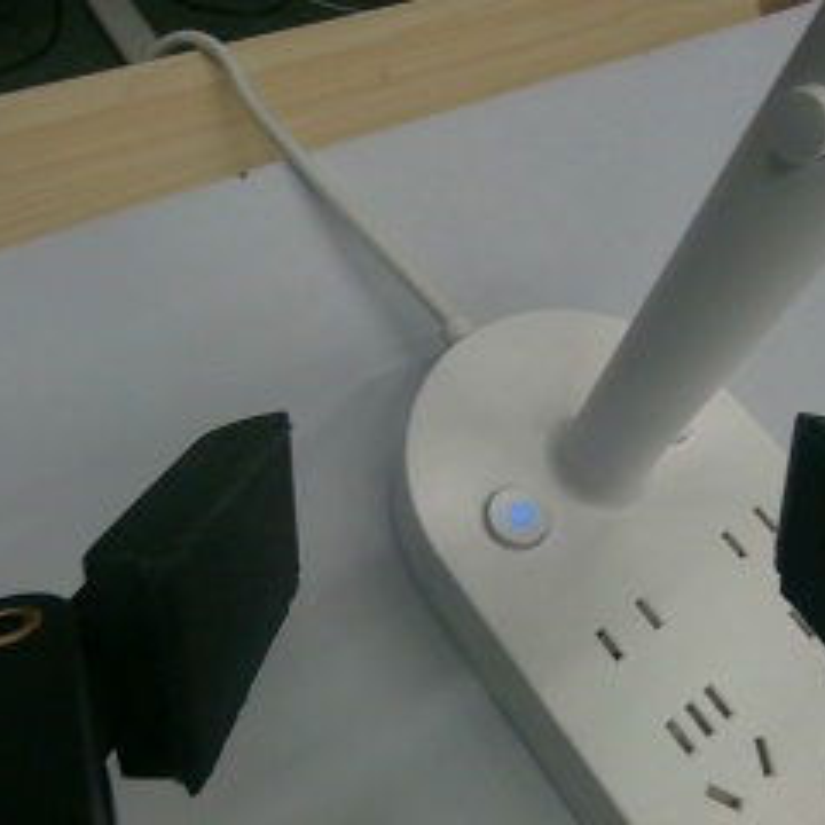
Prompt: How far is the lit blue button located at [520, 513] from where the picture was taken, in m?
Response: 0.179m

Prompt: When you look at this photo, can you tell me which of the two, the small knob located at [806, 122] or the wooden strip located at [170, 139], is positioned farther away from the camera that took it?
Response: the wooden strip

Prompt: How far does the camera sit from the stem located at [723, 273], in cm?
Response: 12.0cm

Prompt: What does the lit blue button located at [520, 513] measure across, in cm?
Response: 1.5cm

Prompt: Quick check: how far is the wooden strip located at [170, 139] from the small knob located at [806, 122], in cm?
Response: 25.9cm

